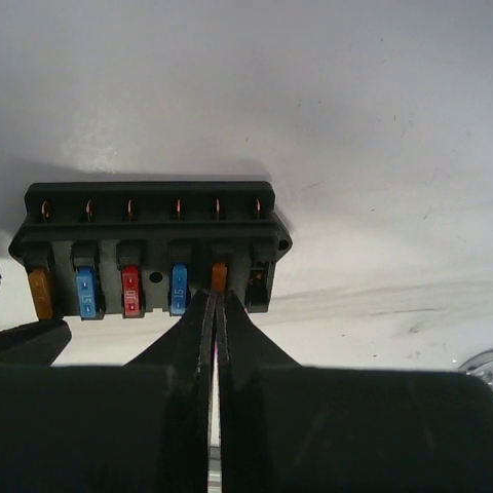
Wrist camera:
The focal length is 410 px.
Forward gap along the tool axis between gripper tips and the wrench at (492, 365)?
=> 2.0 cm
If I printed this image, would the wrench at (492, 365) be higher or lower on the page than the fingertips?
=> lower
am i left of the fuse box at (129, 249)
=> no
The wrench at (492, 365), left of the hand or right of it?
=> right
